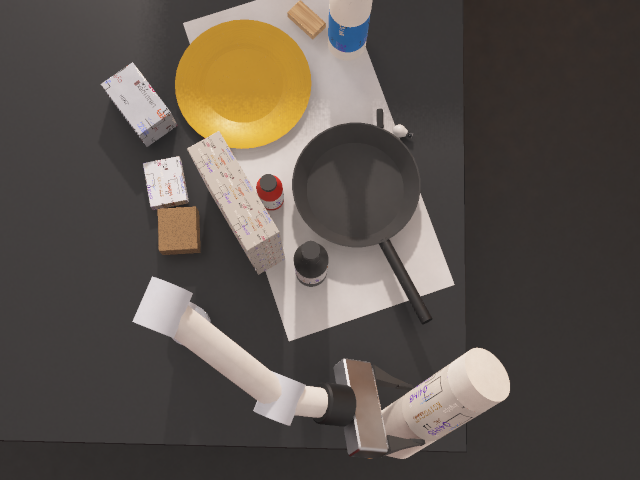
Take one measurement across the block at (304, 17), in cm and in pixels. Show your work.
Physical span ≈ 7.4 cm
Edge pixels: (293, 7), (320, 32)
Apparent span = sqrt((320 - 293)^2 + (32 - 7)^2) = 37 px
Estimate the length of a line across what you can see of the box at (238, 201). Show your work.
Physical span ≈ 6.0 cm
Edge pixels: (222, 211), (255, 192)
Apparent span = sqrt((255 - 222)^2 + (211 - 192)^2) = 38 px
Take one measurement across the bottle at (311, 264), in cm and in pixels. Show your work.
Physical span ≈ 5.6 cm
Edge pixels: (294, 264), (327, 264)
Apparent span = 327 - 294 = 33 px
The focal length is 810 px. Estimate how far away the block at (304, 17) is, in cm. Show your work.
Distance from the camera = focal length * physical span / apparent span = 810 * 7.4 / 37 = 162.0 cm
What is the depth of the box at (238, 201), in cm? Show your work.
Distance from the camera = focal length * physical span / apparent span = 810 * 6.0 / 38 = 127.9 cm
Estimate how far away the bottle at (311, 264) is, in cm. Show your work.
Distance from the camera = focal length * physical span / apparent span = 810 * 5.6 / 33 = 137.5 cm
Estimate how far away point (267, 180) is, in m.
1.435
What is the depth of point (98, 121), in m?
1.582
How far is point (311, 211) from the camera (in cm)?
154.5
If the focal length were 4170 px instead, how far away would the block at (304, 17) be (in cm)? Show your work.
Distance from the camera = focal length * physical span / apparent span = 4170 * 7.4 / 37 = 834.0 cm
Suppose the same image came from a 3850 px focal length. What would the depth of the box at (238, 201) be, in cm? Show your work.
Distance from the camera = focal length * physical span / apparent span = 3850 * 6.0 / 38 = 607.9 cm
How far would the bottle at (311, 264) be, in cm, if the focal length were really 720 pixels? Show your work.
Distance from the camera = focal length * physical span / apparent span = 720 * 5.6 / 33 = 122.2 cm
